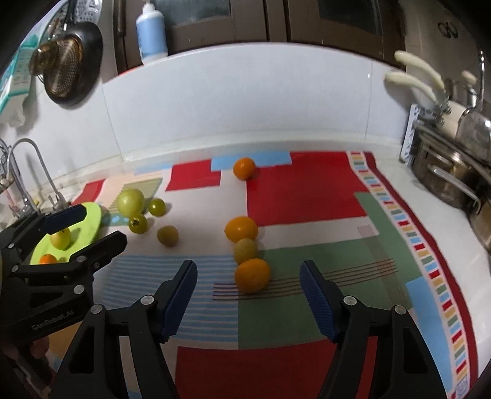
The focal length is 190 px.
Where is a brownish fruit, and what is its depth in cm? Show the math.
Position in the image: (245, 250)
Opposite edges: (233, 254), (257, 245)
Span in the image = √((257 − 233)² + (254 − 245)²) = 26 px
Physical span ≈ 2.7 cm
Distance = focal length × physical span ÷ span in the image = 190 × 2.7 ÷ 26 = 19.7 cm
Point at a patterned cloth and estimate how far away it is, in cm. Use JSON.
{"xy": [307, 190], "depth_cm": 29.4}
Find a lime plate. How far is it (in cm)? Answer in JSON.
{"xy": [92, 218], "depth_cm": 26.3}
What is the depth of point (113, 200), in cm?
32.8
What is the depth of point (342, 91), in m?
0.30
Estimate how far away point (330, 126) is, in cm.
35.8
